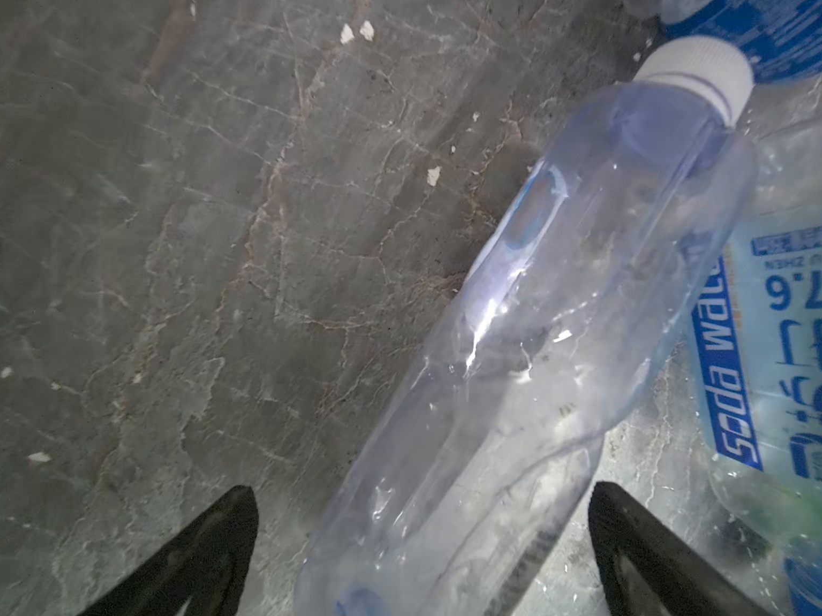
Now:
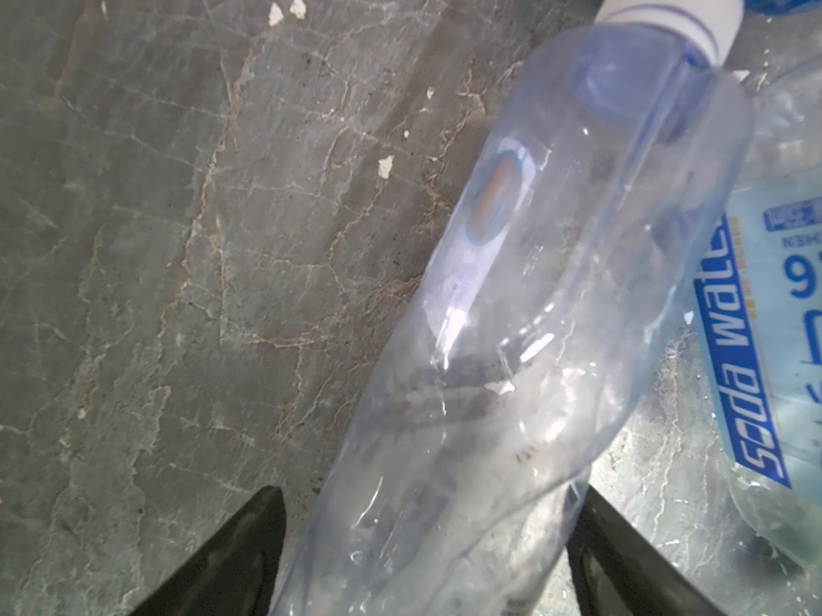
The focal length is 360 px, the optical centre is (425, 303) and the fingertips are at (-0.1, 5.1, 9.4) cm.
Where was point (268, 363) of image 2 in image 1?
[316, 342]
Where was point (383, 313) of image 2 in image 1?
[423, 305]
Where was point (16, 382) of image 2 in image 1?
[76, 345]
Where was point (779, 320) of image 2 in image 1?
[760, 328]
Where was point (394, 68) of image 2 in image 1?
[447, 91]
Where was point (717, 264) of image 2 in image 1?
[710, 281]
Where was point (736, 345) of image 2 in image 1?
[723, 350]
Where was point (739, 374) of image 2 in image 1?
[724, 374]
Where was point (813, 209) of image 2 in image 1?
[790, 240]
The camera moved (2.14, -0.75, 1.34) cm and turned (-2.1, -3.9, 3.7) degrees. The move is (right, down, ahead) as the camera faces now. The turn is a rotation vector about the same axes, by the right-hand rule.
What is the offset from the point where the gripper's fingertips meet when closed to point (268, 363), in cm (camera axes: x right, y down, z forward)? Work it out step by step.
Match in image 1: (316, 342)
Lens distortion: small
Corrected for the turn = (316, 342) rotated by (2.1, 3.9, -3.7) degrees = (345, 334)
Disparity in x = 345 - 268 = 77 px
Pixels from centre = 345 - 425 = -80 px
Depth = (focal length * move right - pixels from centre * move ahead) / disparity = (360 * 2.14 - (-80) * 1.34) / 77 = (770.4 - (-107.2)) / 77 = 877.6 / 77 = 11.4 cm
Right of the camera = (x - centre x) * depth / focal length = (268 - 425) * 11.4 / 360 = -5.0 cm
Down from the camera = (y - centre y) * depth / focal length = (363 - 303) * 11.4 / 360 = 1.9 cm
Offset = (right, down, depth) - fingertips = (-5.0, 1.9, 11.4) - (-0.1, 5.1, 9.4) = (-4.9, -3.2, 2.0) cm
Would closing now pinch that exact spot? no
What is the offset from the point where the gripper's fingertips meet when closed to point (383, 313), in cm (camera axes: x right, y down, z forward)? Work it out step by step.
Match in image 1: (423, 305)
Lens distortion: small
Corrected for the turn = (423, 305) rotated by (2.1, 3.9, -3.7) degrees = (447, 291)
Disparity in x = 447 - 383 = 64 px
Pixels from centre = 447 - 425 = 22 px
Depth = (focal length * move right - pixels from centre * move ahead) / disparity = (360 * 2.14 - 22 * 1.34) / 64 = (770.4 - 29.48) / 64 = 740.92 / 64 = 11.6 cm
Right of the camera = (x - centre x) * depth / focal length = (383 - 425) * 11.6 / 360 = -1.4 cm
Down from the camera = (y - centre y) * depth / focal length = (313 - 303) * 11.6 / 360 = 0.3 cm
Offset = (right, down, depth) - fingertips = (-1.4, 0.3, 11.6) - (-0.1, 5.1, 9.4) = (-1.3, -4.8, 2.2) cm
Would closing now pinch that exact spot? no
